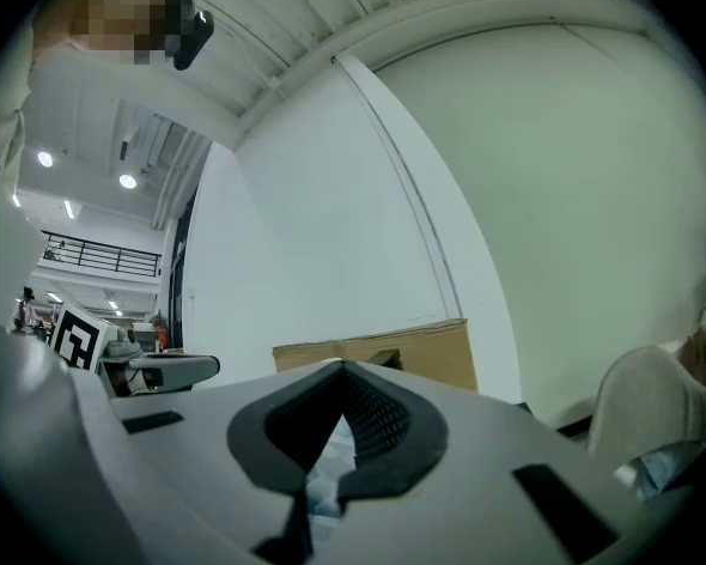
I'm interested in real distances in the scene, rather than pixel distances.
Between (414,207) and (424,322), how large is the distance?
11.16 inches

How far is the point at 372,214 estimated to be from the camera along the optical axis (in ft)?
1.625

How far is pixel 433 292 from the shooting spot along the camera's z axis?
1.281 feet

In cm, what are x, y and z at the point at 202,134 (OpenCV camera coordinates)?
(-126.2, -124.1, 97.0)

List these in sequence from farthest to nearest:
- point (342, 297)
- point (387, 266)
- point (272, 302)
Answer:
1. point (272, 302)
2. point (342, 297)
3. point (387, 266)

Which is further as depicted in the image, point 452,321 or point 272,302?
point 272,302

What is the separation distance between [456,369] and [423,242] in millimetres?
289

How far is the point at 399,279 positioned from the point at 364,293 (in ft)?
0.330

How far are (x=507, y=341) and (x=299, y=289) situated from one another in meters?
0.587

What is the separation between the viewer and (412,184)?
430 mm

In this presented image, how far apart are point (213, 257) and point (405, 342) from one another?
1.389m

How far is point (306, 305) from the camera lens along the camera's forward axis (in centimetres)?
57.8

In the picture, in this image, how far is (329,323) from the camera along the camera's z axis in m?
0.522

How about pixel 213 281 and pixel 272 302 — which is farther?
pixel 213 281

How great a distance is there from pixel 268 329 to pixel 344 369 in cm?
67.9

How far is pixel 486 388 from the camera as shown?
11.28 inches

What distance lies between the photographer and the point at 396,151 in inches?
18.28

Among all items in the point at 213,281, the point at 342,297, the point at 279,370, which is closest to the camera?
the point at 342,297

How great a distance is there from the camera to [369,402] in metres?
0.080

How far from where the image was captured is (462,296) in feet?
1.101

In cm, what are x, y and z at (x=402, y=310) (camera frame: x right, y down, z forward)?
(11.9, 6.7, 42.3)

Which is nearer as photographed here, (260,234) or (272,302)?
(272,302)

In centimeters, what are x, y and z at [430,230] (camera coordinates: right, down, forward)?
(18.1, -12.1, 39.7)
